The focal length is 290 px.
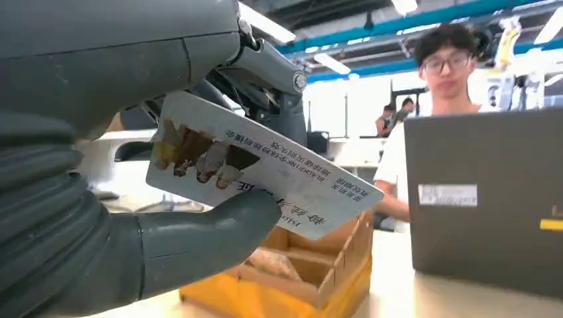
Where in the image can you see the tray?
(302,270)

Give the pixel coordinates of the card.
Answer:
(266,169)

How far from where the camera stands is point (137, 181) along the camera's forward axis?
110.8 cm

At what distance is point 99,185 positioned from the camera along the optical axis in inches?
49.98

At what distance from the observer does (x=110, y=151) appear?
3.958 ft

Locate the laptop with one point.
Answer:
(484, 199)

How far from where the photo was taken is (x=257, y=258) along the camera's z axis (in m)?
0.300
